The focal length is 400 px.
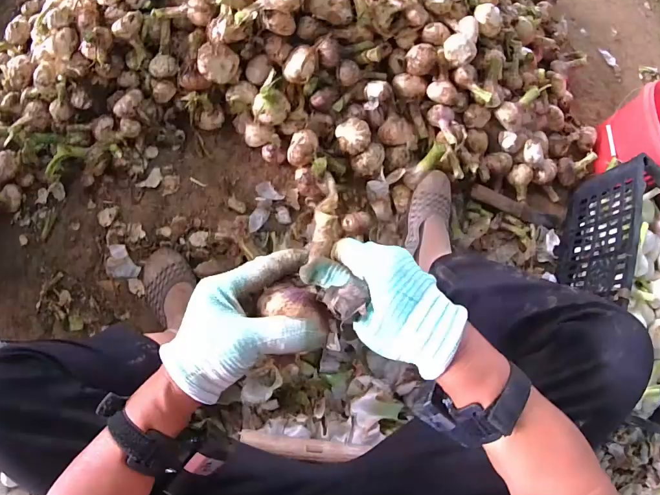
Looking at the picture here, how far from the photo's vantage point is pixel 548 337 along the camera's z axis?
377 millimetres

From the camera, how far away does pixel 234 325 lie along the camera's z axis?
0.252m

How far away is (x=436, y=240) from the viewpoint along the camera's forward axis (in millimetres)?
603

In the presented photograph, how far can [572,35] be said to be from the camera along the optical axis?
879 mm

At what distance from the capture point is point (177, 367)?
0.784 ft

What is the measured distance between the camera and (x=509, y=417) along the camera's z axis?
0.229 metres

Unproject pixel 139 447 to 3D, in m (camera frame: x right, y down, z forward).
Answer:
(-0.126, 0.137, 0.224)

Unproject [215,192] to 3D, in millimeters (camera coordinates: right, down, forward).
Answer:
(-189, -92, 641)

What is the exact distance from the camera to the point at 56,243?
23.49 inches

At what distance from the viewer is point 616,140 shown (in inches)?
26.85

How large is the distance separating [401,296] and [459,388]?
0.252 feet

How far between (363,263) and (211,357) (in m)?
0.117

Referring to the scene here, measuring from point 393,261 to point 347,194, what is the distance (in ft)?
1.385

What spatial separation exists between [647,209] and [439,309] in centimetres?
63.1

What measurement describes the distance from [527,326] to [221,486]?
14.24 inches

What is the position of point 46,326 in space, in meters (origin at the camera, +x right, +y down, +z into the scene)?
(-0.503, 0.140, 0.573)

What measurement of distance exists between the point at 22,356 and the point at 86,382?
0.228ft

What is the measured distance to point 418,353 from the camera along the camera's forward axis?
0.813ft
